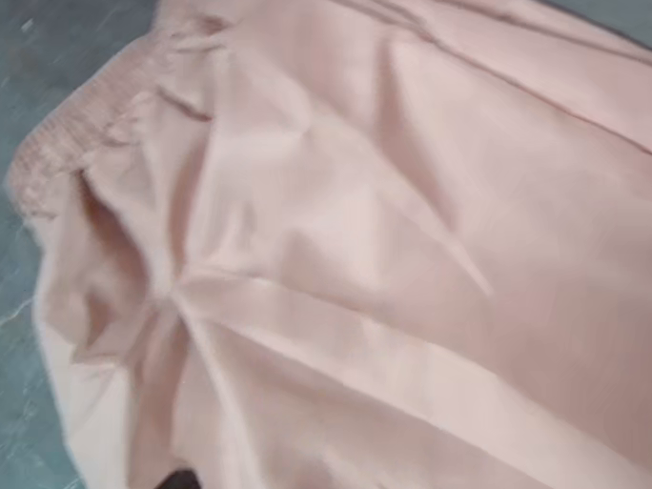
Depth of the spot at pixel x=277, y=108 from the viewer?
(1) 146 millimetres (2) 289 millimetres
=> (2) 289 millimetres
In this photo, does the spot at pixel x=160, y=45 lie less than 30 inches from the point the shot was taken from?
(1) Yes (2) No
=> (1) Yes
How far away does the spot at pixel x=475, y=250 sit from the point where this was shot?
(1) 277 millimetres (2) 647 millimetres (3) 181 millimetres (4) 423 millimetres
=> (1) 277 millimetres
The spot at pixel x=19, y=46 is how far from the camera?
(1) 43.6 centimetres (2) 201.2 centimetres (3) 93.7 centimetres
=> (1) 43.6 centimetres
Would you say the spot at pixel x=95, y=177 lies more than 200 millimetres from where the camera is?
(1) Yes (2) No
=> (1) Yes
